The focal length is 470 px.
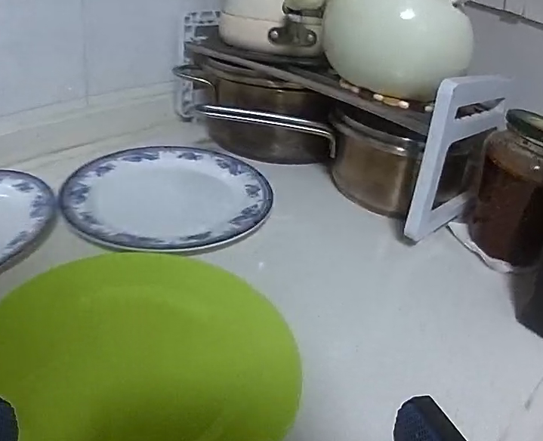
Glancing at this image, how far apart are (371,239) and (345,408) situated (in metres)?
0.206

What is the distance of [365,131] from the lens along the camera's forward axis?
45.8 cm

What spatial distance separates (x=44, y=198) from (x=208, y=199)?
0.563 ft

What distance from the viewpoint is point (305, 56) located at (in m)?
0.519

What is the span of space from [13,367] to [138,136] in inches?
16.56

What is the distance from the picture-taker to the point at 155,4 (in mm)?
573

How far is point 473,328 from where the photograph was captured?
14.06 inches

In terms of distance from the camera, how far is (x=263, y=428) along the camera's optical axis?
0.243 meters

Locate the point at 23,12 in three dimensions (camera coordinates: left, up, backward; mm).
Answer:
(284, 257, -460)

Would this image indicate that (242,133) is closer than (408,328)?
No

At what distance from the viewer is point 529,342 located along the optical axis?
347 millimetres

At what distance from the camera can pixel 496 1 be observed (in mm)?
472

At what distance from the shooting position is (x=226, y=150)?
599mm

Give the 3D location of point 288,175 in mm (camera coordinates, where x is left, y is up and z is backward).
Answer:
(-20, 53, -554)

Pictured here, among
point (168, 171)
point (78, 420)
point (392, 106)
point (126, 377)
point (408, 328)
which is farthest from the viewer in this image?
point (168, 171)

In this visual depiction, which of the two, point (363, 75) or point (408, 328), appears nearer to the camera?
point (408, 328)

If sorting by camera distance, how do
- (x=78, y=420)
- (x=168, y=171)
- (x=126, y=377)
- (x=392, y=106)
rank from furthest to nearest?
(x=168, y=171)
(x=392, y=106)
(x=126, y=377)
(x=78, y=420)

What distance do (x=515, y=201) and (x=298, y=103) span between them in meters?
0.264

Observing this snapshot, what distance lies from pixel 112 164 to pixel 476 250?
0.409m

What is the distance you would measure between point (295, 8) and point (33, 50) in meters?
0.315

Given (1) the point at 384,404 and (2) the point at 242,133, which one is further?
(2) the point at 242,133

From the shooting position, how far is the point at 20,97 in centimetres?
50.8

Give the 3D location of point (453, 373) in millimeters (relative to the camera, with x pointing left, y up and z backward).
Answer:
(-137, -108, -312)
